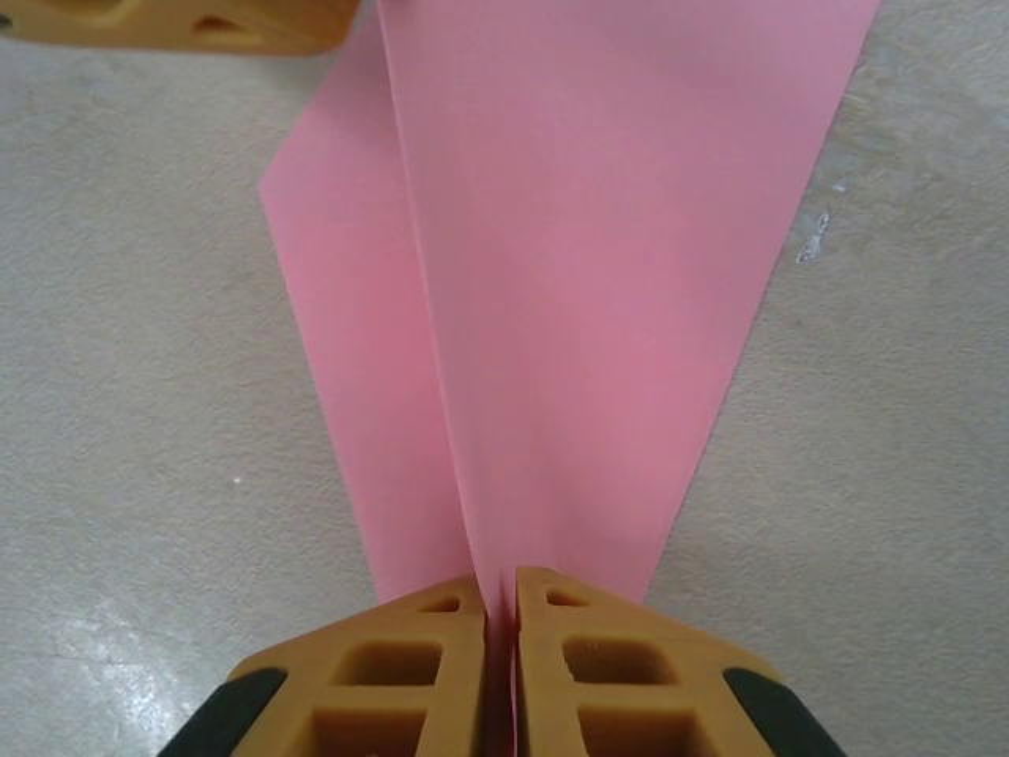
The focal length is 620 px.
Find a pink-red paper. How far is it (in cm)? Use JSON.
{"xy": [530, 232], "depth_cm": 11.9}
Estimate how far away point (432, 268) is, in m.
0.117
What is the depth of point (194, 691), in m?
0.101
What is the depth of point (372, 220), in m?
0.120
